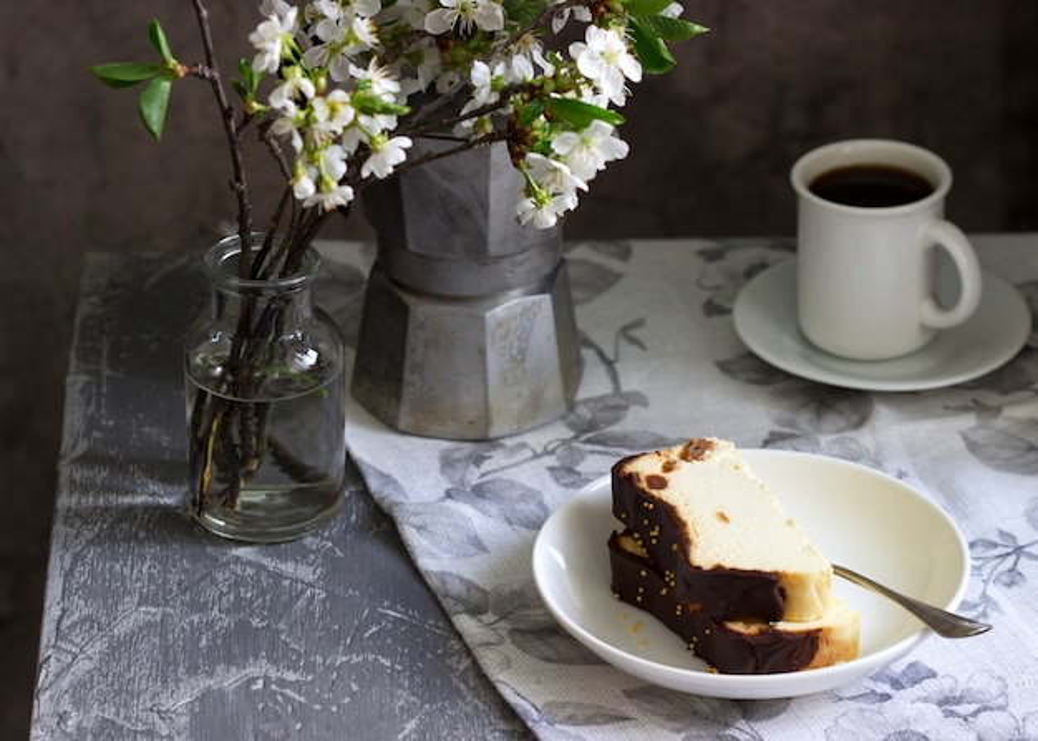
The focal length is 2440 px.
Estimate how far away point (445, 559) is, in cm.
100.3
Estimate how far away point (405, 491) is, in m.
1.046
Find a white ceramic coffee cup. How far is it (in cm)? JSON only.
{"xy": [877, 257], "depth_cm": 109.1}
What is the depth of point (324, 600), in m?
0.984
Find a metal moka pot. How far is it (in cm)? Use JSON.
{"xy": [465, 305], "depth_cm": 105.6}
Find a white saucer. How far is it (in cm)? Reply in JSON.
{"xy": [836, 527], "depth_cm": 100.4}
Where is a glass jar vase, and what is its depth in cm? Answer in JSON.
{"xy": [264, 403], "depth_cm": 100.1}
